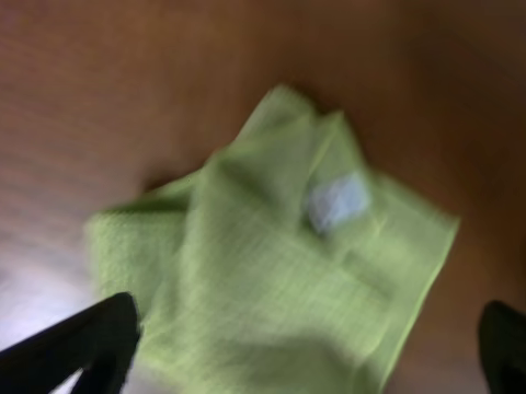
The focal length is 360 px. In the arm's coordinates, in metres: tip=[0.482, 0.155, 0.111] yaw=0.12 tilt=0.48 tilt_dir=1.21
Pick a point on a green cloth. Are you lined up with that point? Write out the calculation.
Green cloth: at (278, 277)
Spot straight below the gripper: (260, 255)
Error right in the picture: about 0.011 m
Error up in the picture: about -0.013 m
Picture right, in the arm's axes = (cos(yaw), sin(yaw)) = (cos(0.12), sin(0.12)) = (0.993, 0.120)
Picture up, in the arm's axes = (-sin(yaw), cos(yaw)) = (-0.120, 0.993)
Move = error right * picture right + error up * picture up = 0.011 * (0.993, 0.120) + (-0.013) * (-0.120, 0.993) = (0.012, -0.012) m
Target = tip + move = (0.482, 0.155) + (0.012, -0.012) = (0.494, 0.143) m
Distance to move = sqrt(0.012^2 + (-0.012)^2) = 0.017 m
Lined up (within 0.02 m)? 0.017 < 0.02, so yes
